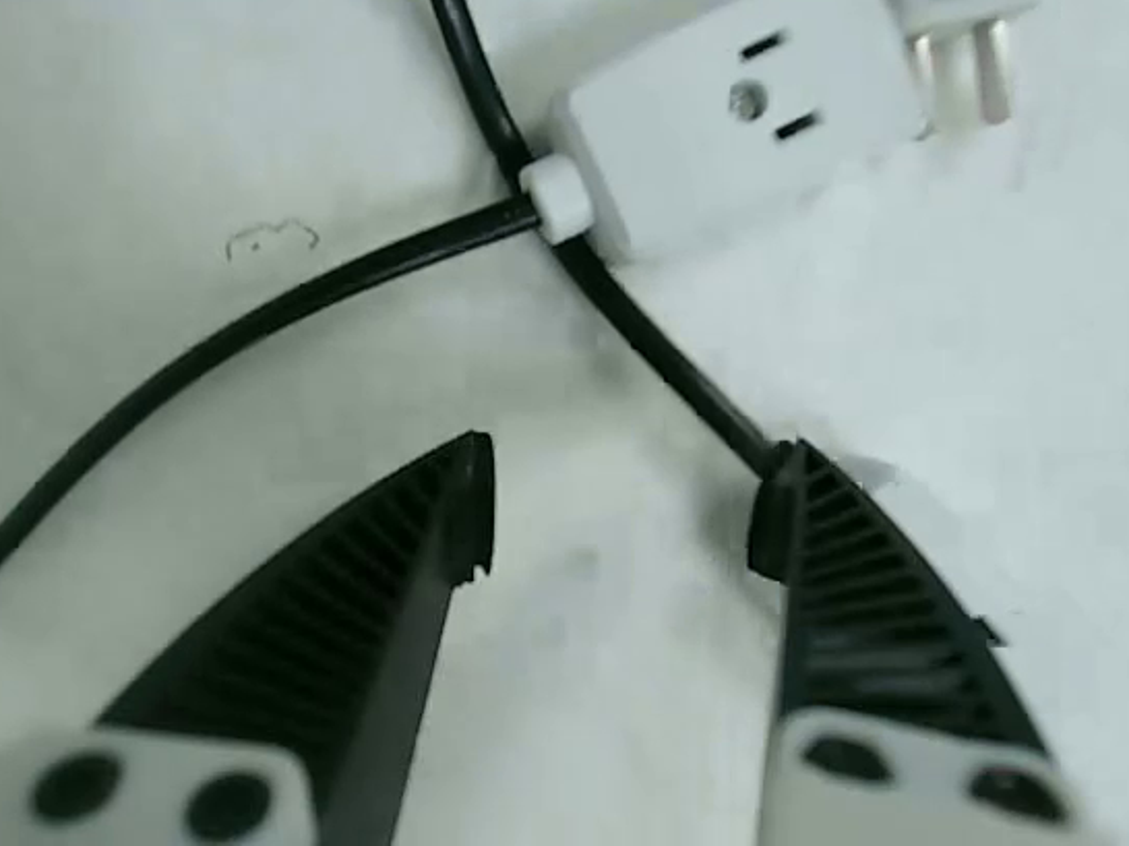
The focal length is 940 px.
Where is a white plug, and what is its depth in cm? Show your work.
Position in the image: (730, 112)
Edges: (546, 205), (899, 33)
Span in the image = sqrt((899 - 546)**2 + (205 - 33)**2) = 393 px
Actual span ~ 5.7 cm
Depth = focal length * actual span / span in the image = 940 * 5.7 / 393 = 13.6 cm
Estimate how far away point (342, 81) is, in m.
0.148
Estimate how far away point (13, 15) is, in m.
0.143
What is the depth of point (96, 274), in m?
0.146
